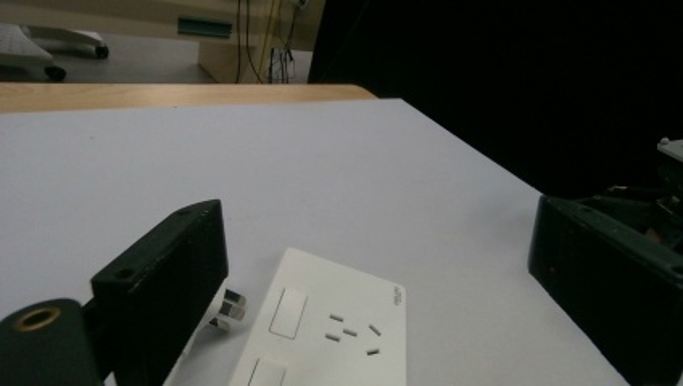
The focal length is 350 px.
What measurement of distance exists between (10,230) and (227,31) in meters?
1.37

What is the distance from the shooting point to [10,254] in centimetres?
19.1

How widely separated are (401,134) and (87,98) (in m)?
0.38

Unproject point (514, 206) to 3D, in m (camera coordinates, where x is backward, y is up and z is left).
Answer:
(-0.429, -0.017, -0.212)

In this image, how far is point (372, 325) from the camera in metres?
0.20

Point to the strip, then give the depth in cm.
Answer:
[331,330], 18.8 cm

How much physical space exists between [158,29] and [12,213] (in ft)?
4.15

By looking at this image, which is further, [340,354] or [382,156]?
[382,156]

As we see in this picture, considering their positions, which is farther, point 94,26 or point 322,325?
point 94,26

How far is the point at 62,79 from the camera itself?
1369mm

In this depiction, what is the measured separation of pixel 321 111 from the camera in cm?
47.3

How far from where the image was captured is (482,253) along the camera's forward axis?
0.33 meters

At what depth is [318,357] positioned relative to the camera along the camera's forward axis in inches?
6.83

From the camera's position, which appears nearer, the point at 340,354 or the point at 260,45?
the point at 340,354

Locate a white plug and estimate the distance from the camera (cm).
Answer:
(227, 309), 18.6 cm

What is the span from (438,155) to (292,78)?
1424 millimetres

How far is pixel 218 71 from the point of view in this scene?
1735 millimetres

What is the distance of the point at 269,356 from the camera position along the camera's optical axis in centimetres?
16.7

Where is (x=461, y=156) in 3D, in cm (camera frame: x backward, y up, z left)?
(-50.1, 5.2, -17.1)
